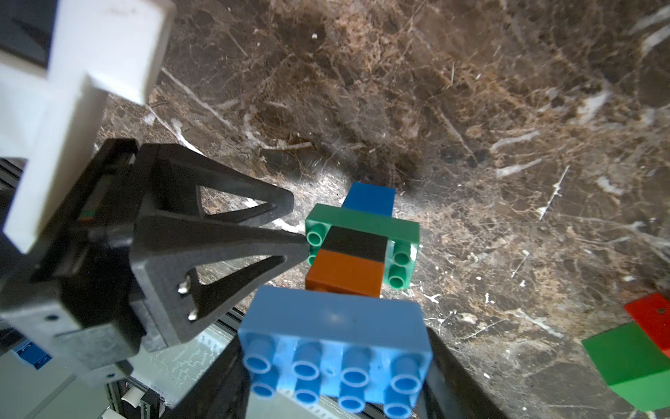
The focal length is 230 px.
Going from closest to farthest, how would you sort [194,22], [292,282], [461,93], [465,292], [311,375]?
[311,375], [461,93], [194,22], [465,292], [292,282]

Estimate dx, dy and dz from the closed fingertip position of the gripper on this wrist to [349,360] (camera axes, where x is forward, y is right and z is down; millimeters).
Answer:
(-21, 4, -6)

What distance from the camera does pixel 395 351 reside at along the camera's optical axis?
7.4 cm

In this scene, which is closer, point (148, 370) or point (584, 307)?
point (584, 307)

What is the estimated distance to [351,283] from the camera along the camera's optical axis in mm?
99

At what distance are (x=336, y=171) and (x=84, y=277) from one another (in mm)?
141

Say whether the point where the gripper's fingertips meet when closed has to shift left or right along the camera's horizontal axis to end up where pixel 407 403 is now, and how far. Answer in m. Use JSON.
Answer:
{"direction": "right", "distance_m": 0.024}

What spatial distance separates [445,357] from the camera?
0.08 meters

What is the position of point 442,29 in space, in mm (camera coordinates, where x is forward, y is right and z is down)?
(125, 57, -89)

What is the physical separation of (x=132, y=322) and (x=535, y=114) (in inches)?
8.71

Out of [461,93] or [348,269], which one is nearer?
[348,269]

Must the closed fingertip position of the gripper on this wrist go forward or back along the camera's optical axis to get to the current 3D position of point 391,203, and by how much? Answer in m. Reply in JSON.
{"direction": "forward", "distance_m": 0.059}

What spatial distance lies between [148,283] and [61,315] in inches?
0.90

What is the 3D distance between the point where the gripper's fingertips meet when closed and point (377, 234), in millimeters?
53

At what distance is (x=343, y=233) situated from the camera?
0.409 feet

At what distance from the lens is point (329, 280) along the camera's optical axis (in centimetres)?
10.0

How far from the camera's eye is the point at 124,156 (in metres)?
0.13

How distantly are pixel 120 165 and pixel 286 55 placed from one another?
111 millimetres

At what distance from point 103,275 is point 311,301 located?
3.36 inches

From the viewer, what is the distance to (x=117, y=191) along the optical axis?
10.5 cm

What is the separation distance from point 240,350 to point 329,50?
0.15m

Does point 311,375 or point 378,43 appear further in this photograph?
point 378,43

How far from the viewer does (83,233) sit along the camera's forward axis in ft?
0.29

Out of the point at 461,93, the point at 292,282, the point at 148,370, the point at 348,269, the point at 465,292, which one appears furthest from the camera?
the point at 148,370

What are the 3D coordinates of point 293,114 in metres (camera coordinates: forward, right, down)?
(0.168, -0.029, -0.063)

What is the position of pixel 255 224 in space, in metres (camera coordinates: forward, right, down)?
(0.169, -0.057, 0.011)

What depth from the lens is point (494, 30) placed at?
0.12m
